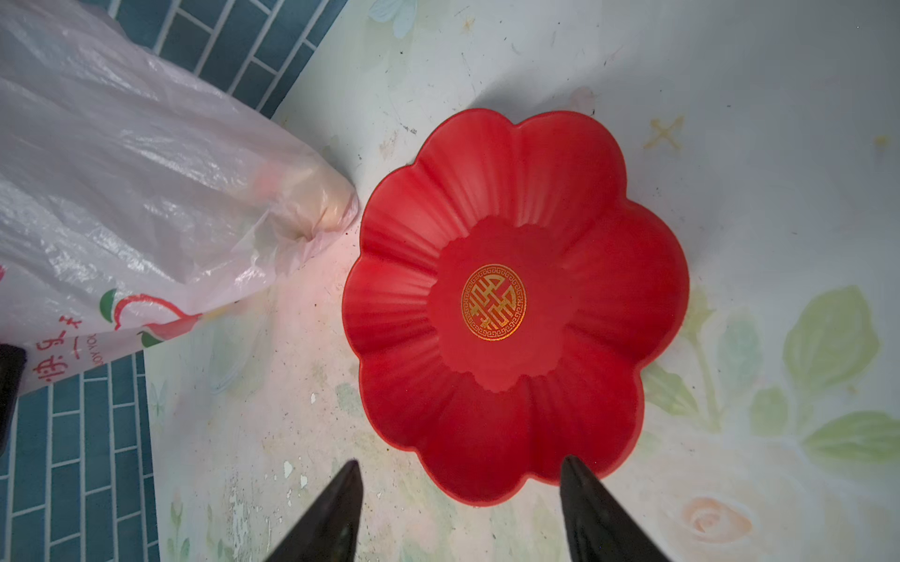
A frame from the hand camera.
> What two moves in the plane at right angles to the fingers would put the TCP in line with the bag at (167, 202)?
left by 23.3 centimetres, up by 3.4 centimetres
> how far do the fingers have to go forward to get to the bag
~20.2 centimetres
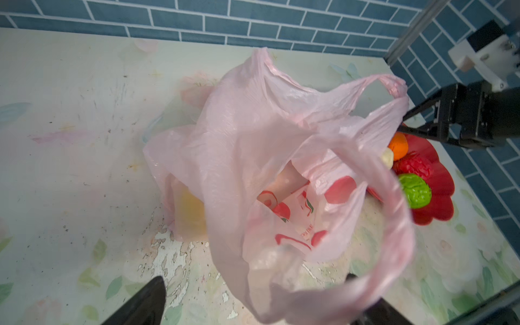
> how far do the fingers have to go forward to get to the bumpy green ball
~25.4 centimetres
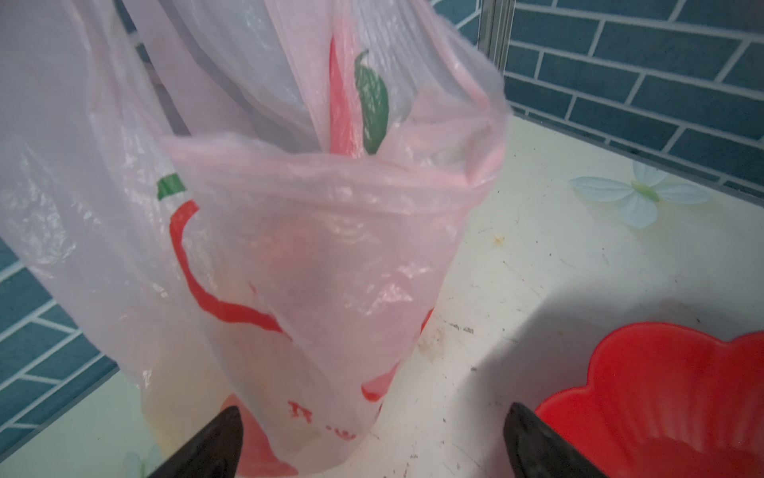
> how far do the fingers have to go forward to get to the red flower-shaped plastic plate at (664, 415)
~4.7 centimetres
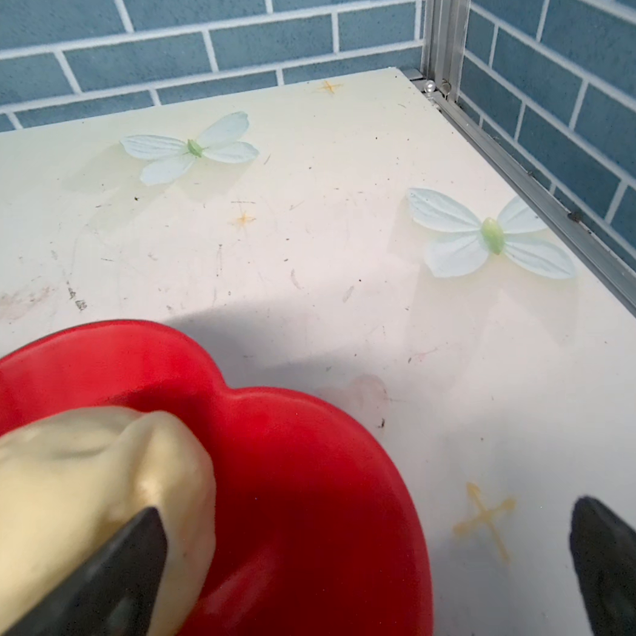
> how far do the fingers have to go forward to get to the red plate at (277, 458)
~3.2 centimetres
